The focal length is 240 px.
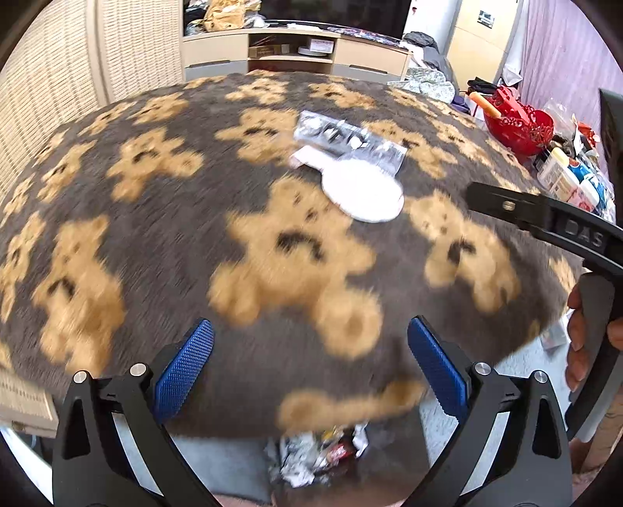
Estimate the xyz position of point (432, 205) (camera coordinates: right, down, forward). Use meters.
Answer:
(0.108, -0.041, 0.194)

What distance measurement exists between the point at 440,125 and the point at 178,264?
42.5cm

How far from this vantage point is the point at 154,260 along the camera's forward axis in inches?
5.19

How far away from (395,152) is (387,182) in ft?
0.123

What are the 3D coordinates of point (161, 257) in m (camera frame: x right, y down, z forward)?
(-0.098, 0.004, 0.134)

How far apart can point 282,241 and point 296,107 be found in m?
0.222

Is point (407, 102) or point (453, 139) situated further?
point (407, 102)

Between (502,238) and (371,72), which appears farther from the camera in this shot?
(371,72)

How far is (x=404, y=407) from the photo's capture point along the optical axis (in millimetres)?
103

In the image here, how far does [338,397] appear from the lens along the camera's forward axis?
4.09 inches

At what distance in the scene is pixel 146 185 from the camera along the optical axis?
168 millimetres

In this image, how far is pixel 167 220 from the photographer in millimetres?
150

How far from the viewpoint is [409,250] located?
0.161m

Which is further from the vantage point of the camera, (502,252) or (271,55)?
(271,55)

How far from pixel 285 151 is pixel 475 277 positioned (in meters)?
0.198

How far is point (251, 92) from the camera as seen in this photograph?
1.004 ft

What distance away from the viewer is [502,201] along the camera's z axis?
3.98 inches

